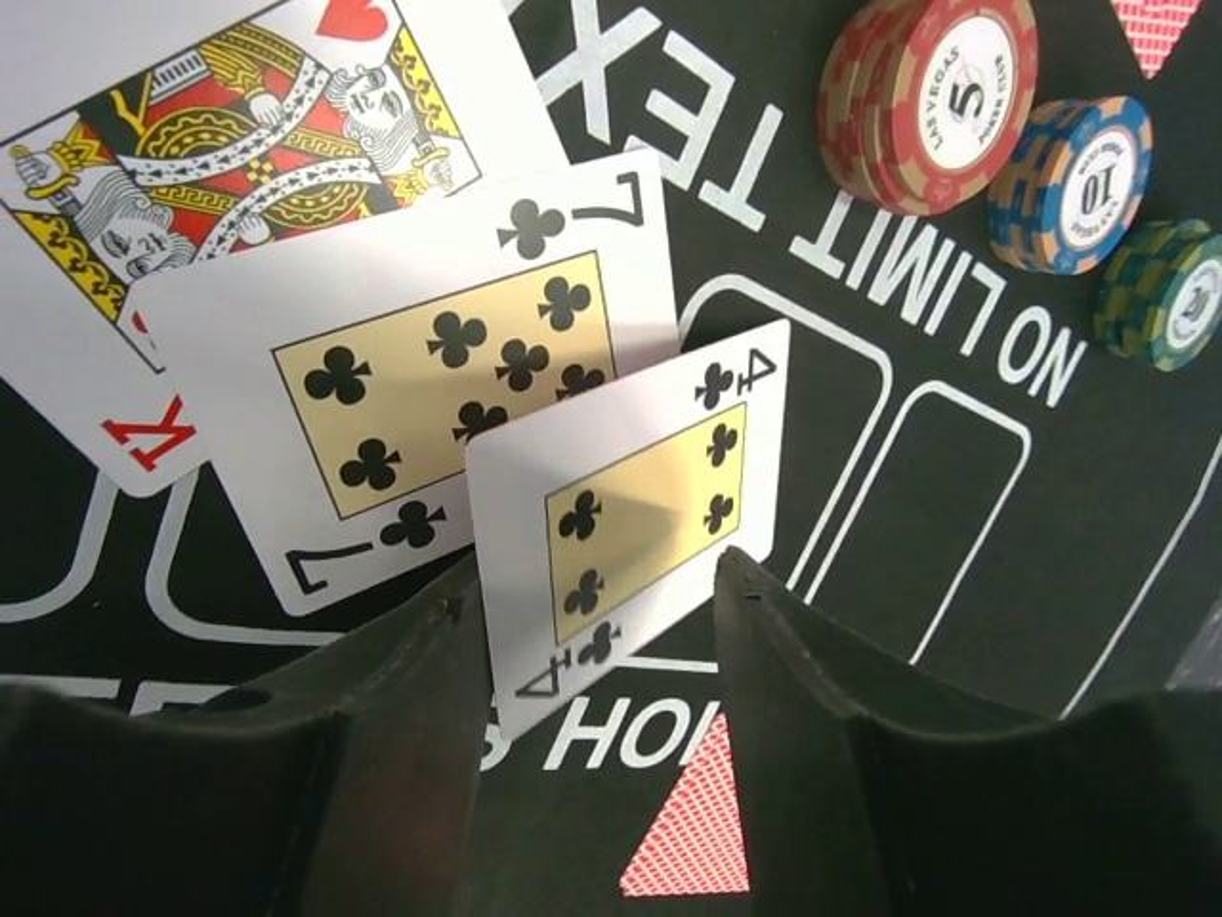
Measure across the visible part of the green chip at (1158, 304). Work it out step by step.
Real size ≈ 4.2 cm
Edges: (1158, 222), (1158, 369)
Size in the image = 369 - 222 = 147 px
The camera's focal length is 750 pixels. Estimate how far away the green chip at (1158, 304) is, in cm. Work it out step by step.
Distance = focal length × real size / size in the image = 750 × 4.2 / 147 = 21.4 cm
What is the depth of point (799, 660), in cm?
8.9
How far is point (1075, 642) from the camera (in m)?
0.320
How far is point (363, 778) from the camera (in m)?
0.068
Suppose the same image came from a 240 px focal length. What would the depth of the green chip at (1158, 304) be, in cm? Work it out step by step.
Distance = focal length × real size / size in the image = 240 × 4.2 / 147 = 6.9 cm
